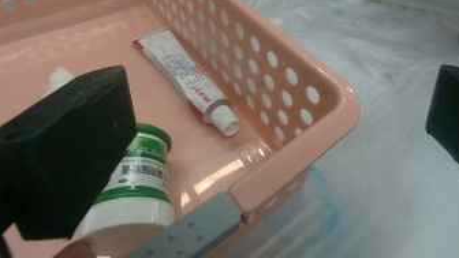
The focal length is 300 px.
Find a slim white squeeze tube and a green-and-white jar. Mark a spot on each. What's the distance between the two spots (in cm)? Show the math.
Slim white squeeze tube: at (159, 44), depth ≈ 24.1 cm
Green-and-white jar: at (130, 213), depth ≈ 12.8 cm
Gap in the image plane ≈ 9.7 cm
Depth gap = 24.1 - 12.8 = 11.3 cm
Straight-line distance = sqrt(gap in the image plane^2 + depth gap^2) = sqrt(9.7^2 + 11.3^2) = 14.9 cm
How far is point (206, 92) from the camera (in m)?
0.201
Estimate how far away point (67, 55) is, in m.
0.243
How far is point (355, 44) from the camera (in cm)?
27.5
